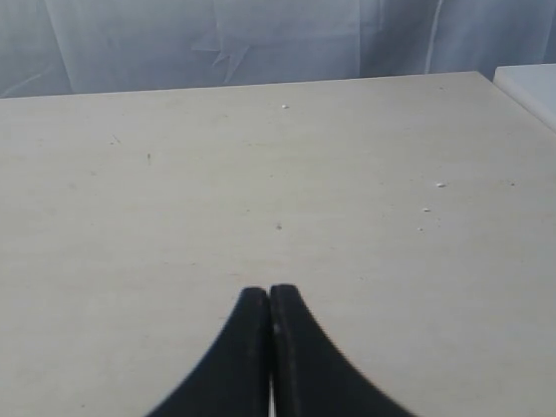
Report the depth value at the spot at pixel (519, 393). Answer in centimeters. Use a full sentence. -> In camera coordinates, the spot at pixel (519, 393) has a depth of 29.8 cm.
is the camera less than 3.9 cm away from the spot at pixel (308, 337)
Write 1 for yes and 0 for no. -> 0
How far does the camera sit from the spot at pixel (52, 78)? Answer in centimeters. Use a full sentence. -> The camera's distance to the spot at pixel (52, 78) comes out to 79.0 cm.
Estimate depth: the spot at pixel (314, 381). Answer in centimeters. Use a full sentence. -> Relative to the camera, the spot at pixel (314, 381) sits at a depth of 7.7 cm.
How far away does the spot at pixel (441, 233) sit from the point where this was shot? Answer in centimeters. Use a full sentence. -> The photo places the spot at pixel (441, 233) at a depth of 41.5 cm.
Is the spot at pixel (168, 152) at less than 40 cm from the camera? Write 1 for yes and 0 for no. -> 0
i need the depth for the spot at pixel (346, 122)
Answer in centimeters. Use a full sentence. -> The spot at pixel (346, 122) sits 57.8 cm from the camera.
